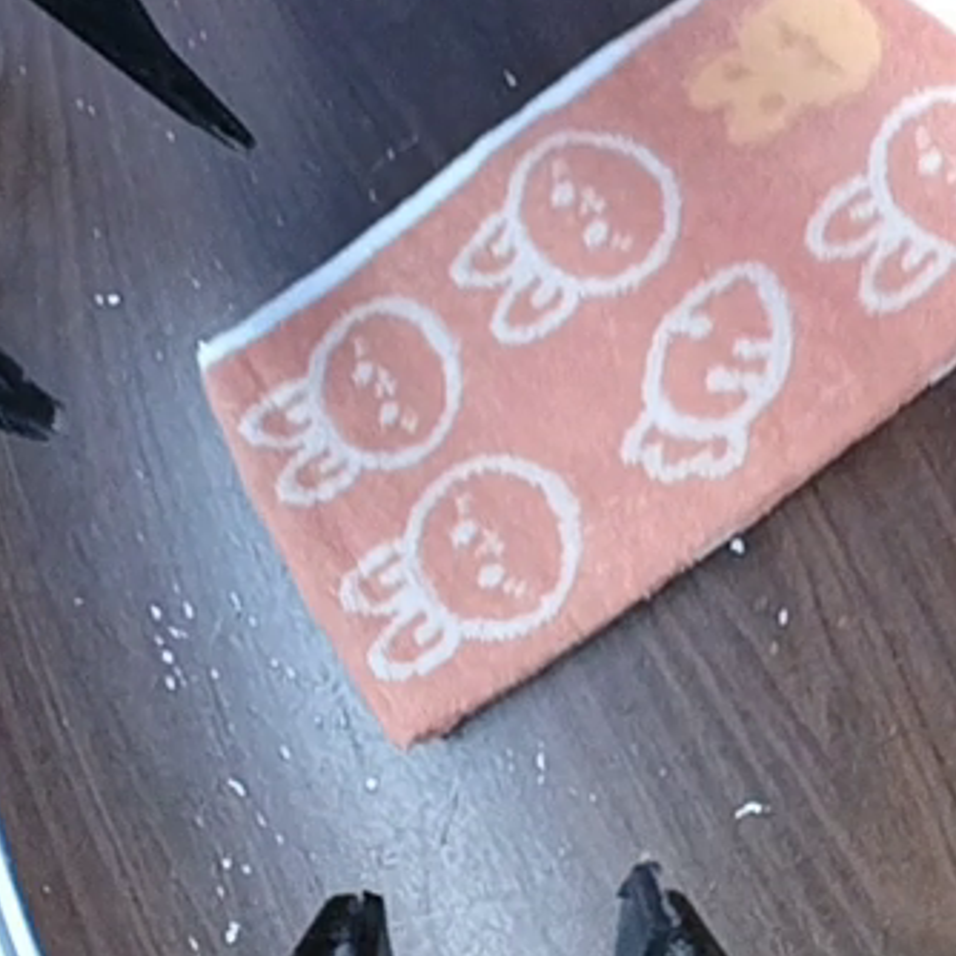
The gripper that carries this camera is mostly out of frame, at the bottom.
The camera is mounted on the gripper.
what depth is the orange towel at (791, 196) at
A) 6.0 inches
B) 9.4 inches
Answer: B) 9.4 inches
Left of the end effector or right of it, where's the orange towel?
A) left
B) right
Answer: B) right
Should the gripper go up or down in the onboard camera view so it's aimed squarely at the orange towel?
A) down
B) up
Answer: B) up
